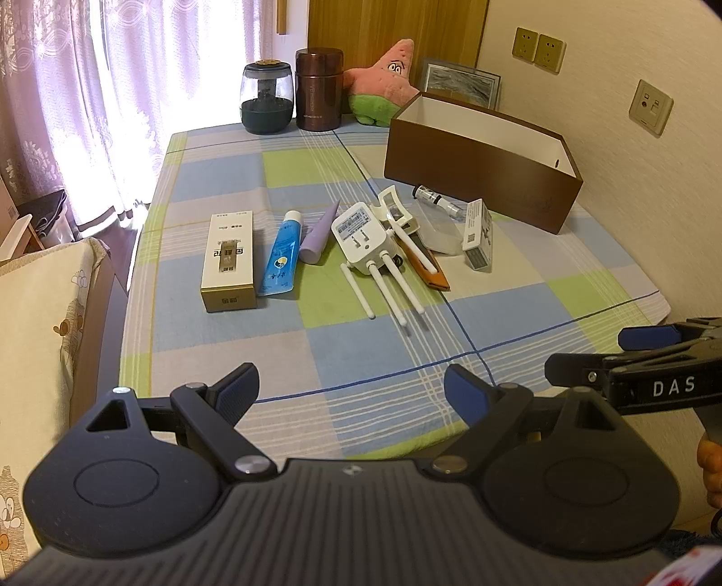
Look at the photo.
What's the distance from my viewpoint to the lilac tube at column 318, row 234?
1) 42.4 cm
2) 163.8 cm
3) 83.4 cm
1) 42.4 cm
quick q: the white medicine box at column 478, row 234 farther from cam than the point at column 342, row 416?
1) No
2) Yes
2) Yes
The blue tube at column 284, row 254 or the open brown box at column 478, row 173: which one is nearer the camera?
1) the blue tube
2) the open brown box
1) the blue tube
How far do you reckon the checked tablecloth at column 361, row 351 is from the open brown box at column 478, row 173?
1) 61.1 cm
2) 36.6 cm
2) 36.6 cm
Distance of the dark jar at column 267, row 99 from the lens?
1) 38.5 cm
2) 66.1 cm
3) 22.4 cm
2) 66.1 cm
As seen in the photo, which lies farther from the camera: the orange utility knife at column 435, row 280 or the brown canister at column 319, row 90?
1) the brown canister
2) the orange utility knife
1) the brown canister
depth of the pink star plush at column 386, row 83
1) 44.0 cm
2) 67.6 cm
2) 67.6 cm
